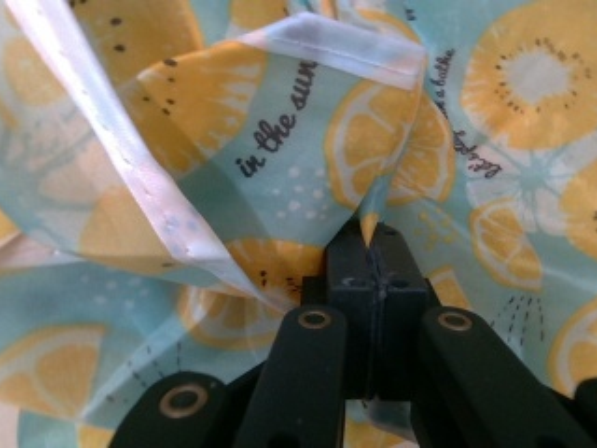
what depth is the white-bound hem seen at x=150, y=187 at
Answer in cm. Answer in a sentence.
The picture puts the white-bound hem seen at x=150, y=187 at a depth of 8.2 centimetres.
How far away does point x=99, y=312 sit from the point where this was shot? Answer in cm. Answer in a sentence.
The camera sees point x=99, y=312 at a depth of 9.8 centimetres.
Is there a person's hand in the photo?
No, there is no hand in view.
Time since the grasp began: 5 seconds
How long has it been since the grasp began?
5 seconds
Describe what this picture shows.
A black gripper is pinching a light blue-green fabric printed with yellow fruit slices and dark lettering, with white edging along parts of it.
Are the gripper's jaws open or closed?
Closed, pinching the fabric
